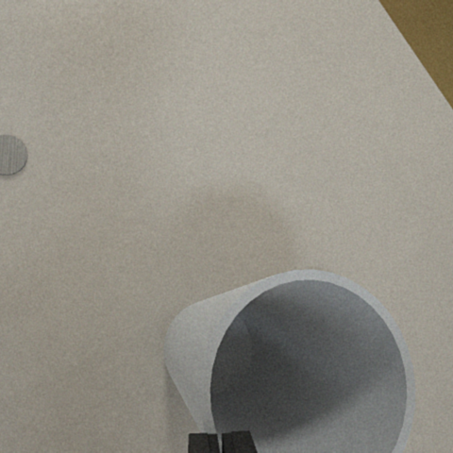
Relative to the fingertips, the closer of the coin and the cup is the cup.
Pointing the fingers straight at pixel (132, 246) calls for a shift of 30 mm left and 19 mm up.
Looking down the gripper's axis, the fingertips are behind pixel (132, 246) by 115 mm.
